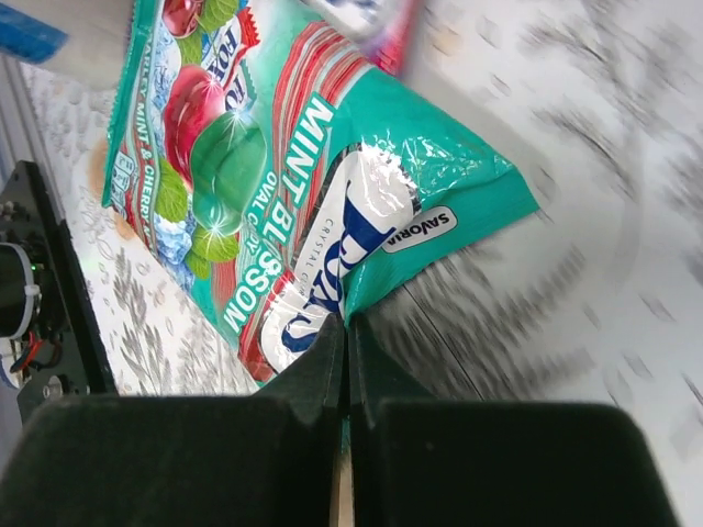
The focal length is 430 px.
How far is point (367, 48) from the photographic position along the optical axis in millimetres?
133

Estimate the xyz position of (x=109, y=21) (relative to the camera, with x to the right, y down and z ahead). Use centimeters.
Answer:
(-12.4, -12.6, 21.8)

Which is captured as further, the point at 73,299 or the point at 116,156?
the point at 73,299

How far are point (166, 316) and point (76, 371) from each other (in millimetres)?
94

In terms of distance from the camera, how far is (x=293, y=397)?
0.253 feet

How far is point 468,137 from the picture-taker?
0.107m

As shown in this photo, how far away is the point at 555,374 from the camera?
0.396 feet

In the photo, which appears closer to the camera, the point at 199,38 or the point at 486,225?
the point at 486,225

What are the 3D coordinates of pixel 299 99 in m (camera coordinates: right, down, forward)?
(-0.015, -0.048, 0.121)

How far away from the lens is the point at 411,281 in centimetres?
14.6

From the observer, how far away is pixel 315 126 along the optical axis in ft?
0.392

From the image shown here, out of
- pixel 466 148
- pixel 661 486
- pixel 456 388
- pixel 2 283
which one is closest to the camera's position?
pixel 661 486

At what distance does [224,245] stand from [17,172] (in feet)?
0.875

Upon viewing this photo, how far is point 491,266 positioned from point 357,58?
0.233ft

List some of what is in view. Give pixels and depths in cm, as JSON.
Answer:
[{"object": "teal candy bag", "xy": [286, 187], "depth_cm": 13.3}]

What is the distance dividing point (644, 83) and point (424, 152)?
0.203 feet

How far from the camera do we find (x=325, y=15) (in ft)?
0.452

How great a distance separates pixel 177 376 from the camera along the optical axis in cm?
21.4
